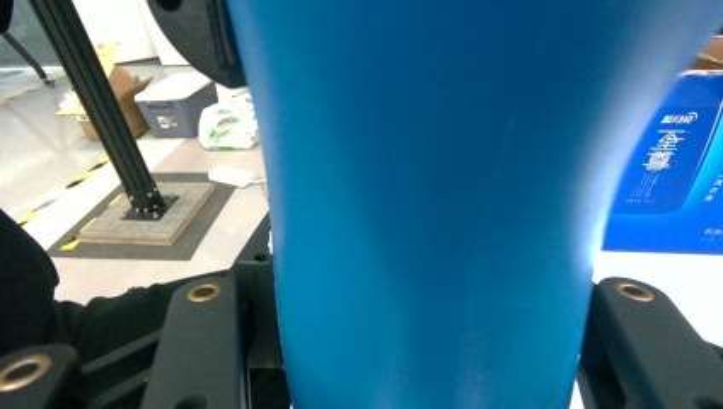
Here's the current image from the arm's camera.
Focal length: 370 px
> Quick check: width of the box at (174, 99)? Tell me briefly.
The estimated width of the box at (174, 99) is 42.5 cm.
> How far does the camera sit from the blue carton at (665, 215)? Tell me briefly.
The distance from the camera to the blue carton at (665, 215) is 31.2 cm.
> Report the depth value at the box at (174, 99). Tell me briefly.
From where the picture was taken, the box at (174, 99) is about 205.5 cm away.
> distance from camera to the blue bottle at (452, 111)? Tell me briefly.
The distance between the lens and the blue bottle at (452, 111) is 4.1 cm.
